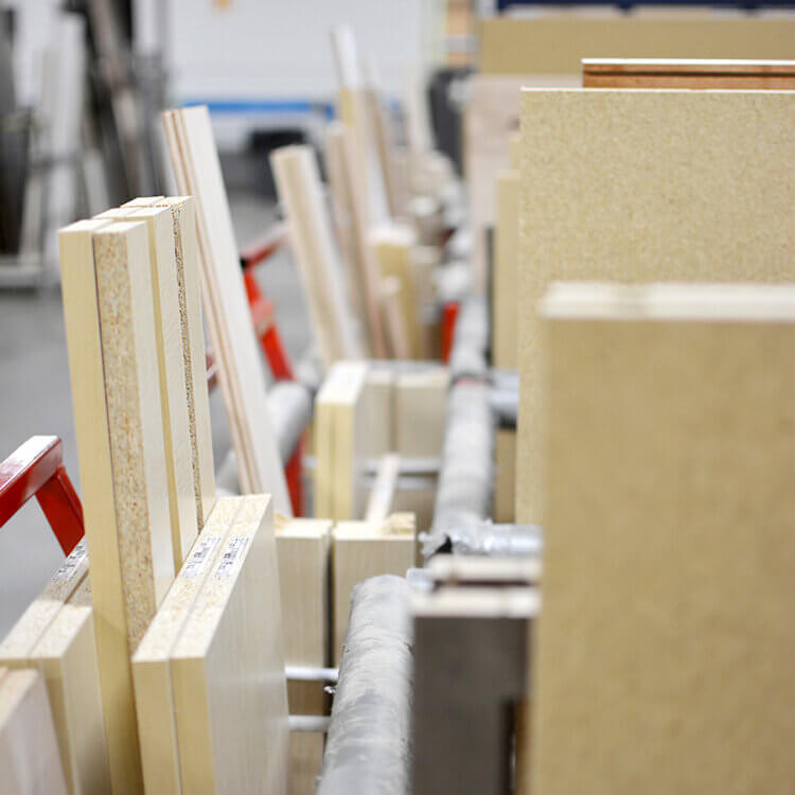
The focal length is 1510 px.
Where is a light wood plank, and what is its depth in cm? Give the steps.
Location: (227, 306)
Endpoints: (186, 109), (281, 510)
Apparent span = sqrt((281 - 186)**2 + (510 - 109)**2) = 412 px
Real span ~ 67.1 cm
Distance from the camera = focal length * real span / apparent span = 1510 * 67.1 / 412 = 245.9 cm
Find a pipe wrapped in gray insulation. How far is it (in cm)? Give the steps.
Location: (463, 465)
Endpoints: (442, 546), (478, 383)
Apparent span = sqrt((478 - 442)**2 + (546 - 383)**2) = 167 px
Real span ~ 29.1 cm
Distance from the camera = focal length * real span / apparent span = 1510 * 29.1 / 167 = 263.1 cm
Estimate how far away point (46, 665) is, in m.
1.742
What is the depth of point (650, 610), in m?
1.505
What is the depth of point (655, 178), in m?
1.998
